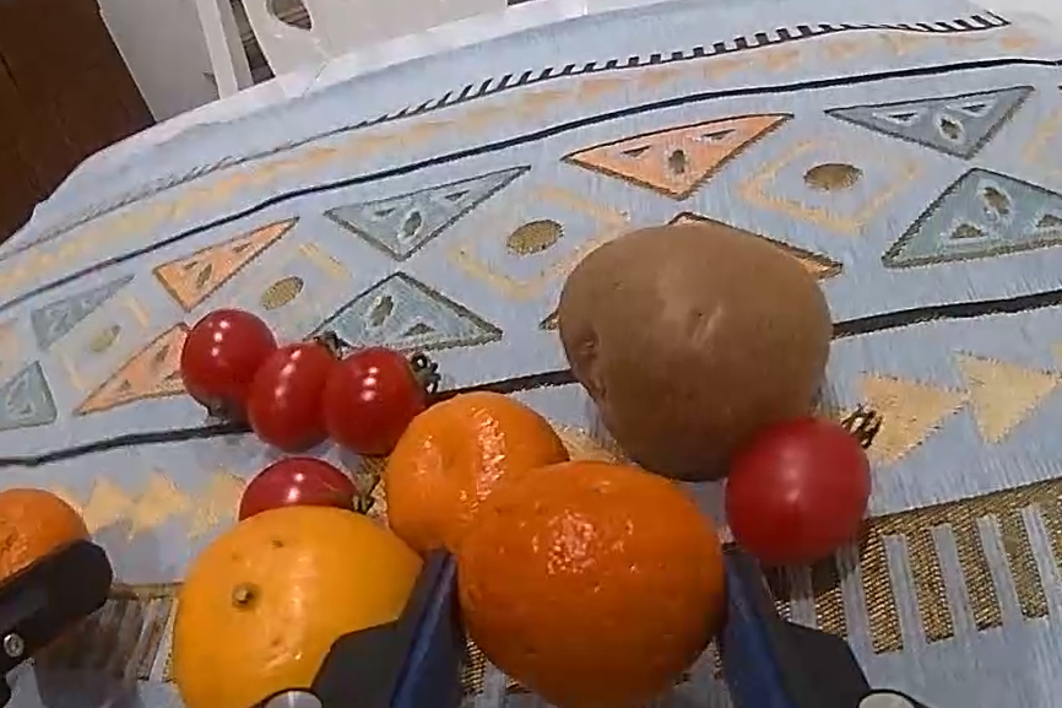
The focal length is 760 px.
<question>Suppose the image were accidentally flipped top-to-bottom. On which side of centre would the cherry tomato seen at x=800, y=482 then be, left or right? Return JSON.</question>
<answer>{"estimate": "right"}</answer>
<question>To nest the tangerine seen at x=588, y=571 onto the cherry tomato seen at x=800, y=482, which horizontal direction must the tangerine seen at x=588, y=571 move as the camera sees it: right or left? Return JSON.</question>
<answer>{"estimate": "right"}</answer>
